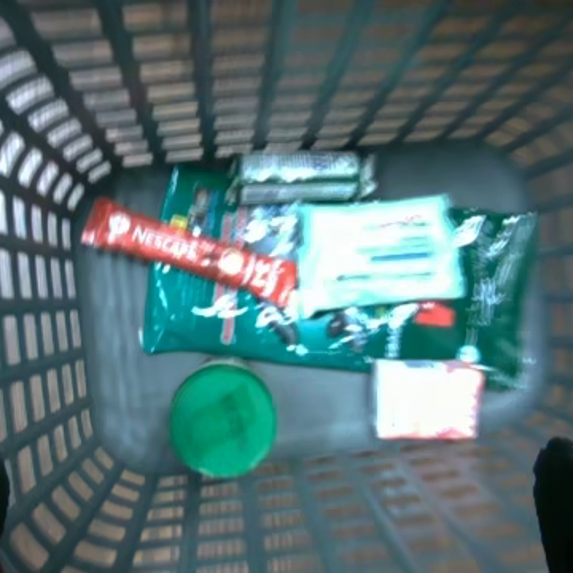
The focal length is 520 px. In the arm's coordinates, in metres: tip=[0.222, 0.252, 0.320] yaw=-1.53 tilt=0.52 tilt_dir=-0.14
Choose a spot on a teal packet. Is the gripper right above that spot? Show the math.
Teal packet: at (210, 319)
Spot straight below the gripper: (233, 362)
Error right in the image ≈ -0.016 m
Error up in the image ≈ 0.028 m
Image right, in the arm's axes = (cos(yaw), sin(yaw)) = (cos(-1.53), sin(-1.53)) = (0.041, -0.999)
Image up, in the arm's axes = (-sin(yaw), cos(yaw)) = (0.999, 0.041)
Move = error right × image right + error up × image up = -0.016 × (0.041, -0.999) + 0.028 × (0.999, 0.041) = (0.027, 0.017) m
Goal = tip + move = (0.222, 0.252) + (0.027, 0.017) = (0.249, 0.269) m
Length of the move = √(0.027² + 0.017²) = 0.032 m
Lined up (within 0.02 m)? 0.032 ≥ 0.02, so no
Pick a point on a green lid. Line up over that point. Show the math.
Green lid: at (225, 408)
Spot straight below the gripper: (233, 362)
Error right in the image ≈ -0.005 m
Error up in the image ≈ -0.026 m
Image right, in the arm's axes = (cos(yaw), sin(yaw)) = (cos(-1.53), sin(-1.53)) = (0.041, -0.999)
Image up, in the arm's axes = (-sin(yaw), cos(yaw)) = (0.999, 0.041)
Move = error right × image right + error up × image up = -0.005 × (0.041, -0.999) + (-0.026) × (0.999, 0.041) = (-0.026, 0.004) m
Goal = tip + move = (0.222, 0.252) + (-0.026, 0.004) = (0.196, 0.256) m
Length of the move = √((-0.026)² + 0.004²) = 0.026 m
Already lined up (within 0.02 m)? 0.026 ≥ 0.02, so no
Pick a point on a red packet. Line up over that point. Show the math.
Red packet: at (124, 231)
Spot straight below the gripper: (233, 362)
Error right in the image ≈ -0.077 m
Error up in the image ≈ 0.089 m
Image right, in the arm's axes = (cos(yaw), sin(yaw)) = (cos(-1.53), sin(-1.53)) = (0.041, -0.999)
Image up, in the arm's axes = (-sin(yaw), cos(yaw)) = (0.999, 0.041)
Move = error right × image right + error up × image up = -0.077 × (0.041, -0.999) + 0.089 × (0.999, 0.041) = (0.086, 0.081) m
Goal = tip + move = (0.222, 0.252) + (0.086, 0.081) = (0.308, 0.333) m
Length of the move = √(0.086² + 0.081²) = 0.118 m
Already lined up (within 0.02 m)? 0.118 ≥ 0.02, so no
